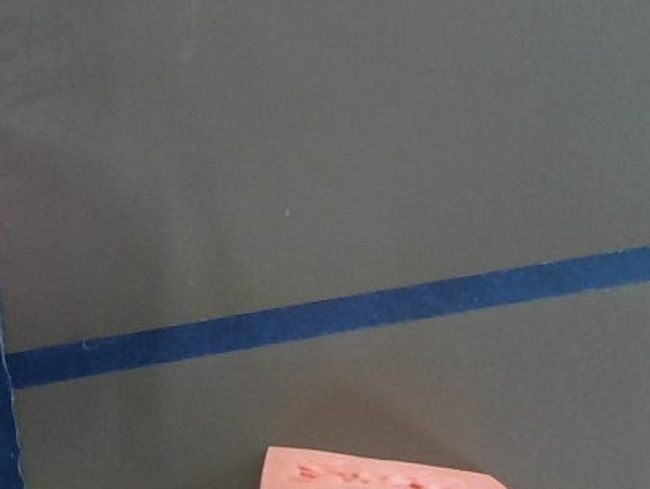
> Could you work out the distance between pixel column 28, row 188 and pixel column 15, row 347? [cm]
4 cm.
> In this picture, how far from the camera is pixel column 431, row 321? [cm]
21 cm.
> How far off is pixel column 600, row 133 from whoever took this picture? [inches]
8 in.
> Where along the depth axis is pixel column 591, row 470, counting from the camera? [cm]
21 cm.
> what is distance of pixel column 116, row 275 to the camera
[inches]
8 in.
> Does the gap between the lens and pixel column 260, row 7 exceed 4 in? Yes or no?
Yes.
